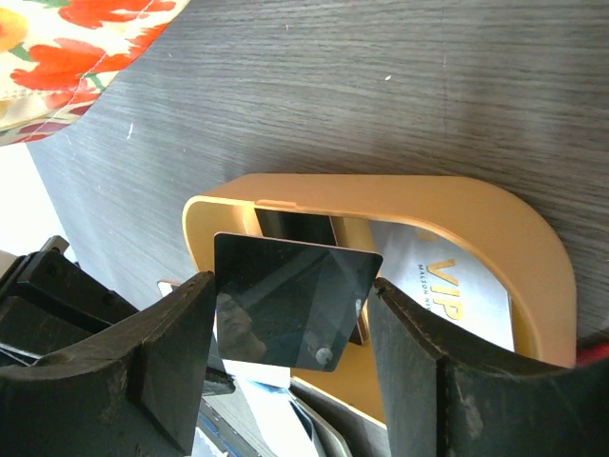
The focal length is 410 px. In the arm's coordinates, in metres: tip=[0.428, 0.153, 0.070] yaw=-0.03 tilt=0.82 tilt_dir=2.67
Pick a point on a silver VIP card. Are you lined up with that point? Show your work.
Silver VIP card: pixel (429, 267)
Spot straight below the gripper: (291, 283)
Error right in the image ≈ 0.031 m
Error up in the image ≈ 0.000 m
Image right, in the arm's axes = (cos(yaw), sin(yaw)) = (cos(-0.03), sin(-0.03)) = (1.000, -0.030)
Image up, in the arm's axes = (-sin(yaw), cos(yaw)) = (0.030, 1.000)
Move = error right × image right + error up × image up = 0.031 × (1.000, -0.030) + 0.000 × (0.030, 1.000) = (0.031, -0.001) m
Target = tip + move = (0.428, 0.153) + (0.031, -0.001) = (0.459, 0.152) m
Length of the move = √(0.031² + (-0.001)²) = 0.031 m
Lined up (within 0.02 m)? 0.031 ≥ 0.02, so no
